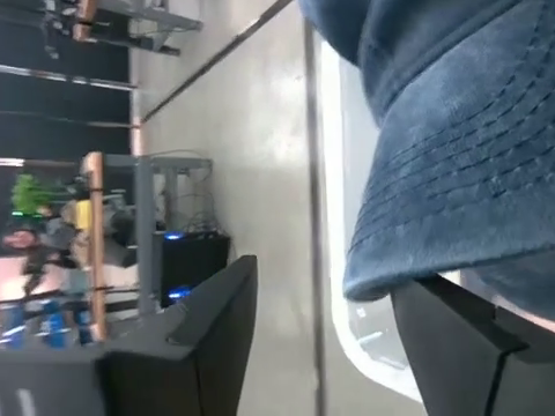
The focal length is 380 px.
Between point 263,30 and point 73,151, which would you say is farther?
point 73,151

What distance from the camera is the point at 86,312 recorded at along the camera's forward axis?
2868 millimetres

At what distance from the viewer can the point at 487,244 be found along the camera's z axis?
3.05 inches

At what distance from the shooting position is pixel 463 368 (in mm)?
68

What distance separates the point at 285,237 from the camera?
2.148 m

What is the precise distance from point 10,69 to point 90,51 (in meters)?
0.826

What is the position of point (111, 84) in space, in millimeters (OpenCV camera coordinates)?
(-1941, -1445, 4485)

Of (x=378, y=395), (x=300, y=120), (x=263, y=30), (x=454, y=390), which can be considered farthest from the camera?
(x=263, y=30)

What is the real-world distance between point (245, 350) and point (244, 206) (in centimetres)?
248.1

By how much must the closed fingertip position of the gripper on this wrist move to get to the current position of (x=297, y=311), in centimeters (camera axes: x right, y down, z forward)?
(9.7, 54.5, 192.7)

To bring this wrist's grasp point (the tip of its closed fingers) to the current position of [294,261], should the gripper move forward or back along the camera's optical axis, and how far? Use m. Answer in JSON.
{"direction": "forward", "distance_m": 1.960}

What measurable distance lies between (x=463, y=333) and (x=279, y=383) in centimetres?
235.7

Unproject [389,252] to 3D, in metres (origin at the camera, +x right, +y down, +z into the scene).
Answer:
(0.028, 0.011, 0.094)

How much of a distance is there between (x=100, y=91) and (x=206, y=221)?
2546 mm

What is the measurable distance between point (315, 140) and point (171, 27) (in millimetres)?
2288

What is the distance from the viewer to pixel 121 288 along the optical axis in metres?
2.911

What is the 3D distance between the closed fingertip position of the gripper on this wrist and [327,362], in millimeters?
1880

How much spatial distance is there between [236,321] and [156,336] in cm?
2.1

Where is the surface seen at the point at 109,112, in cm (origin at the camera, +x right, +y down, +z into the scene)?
(-197.5, -112.3, 450.2)

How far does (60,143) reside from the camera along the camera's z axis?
416.8cm

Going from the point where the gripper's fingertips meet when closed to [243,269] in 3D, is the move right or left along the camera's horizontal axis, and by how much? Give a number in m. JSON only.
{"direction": "left", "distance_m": 0.024}

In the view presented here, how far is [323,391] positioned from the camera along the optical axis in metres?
1.848

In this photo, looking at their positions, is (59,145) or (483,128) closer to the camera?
(483,128)

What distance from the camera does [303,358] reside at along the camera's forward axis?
1.993 meters

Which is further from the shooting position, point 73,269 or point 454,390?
point 73,269

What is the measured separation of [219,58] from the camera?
2924 mm

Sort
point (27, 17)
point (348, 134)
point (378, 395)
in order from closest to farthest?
point (348, 134), point (378, 395), point (27, 17)
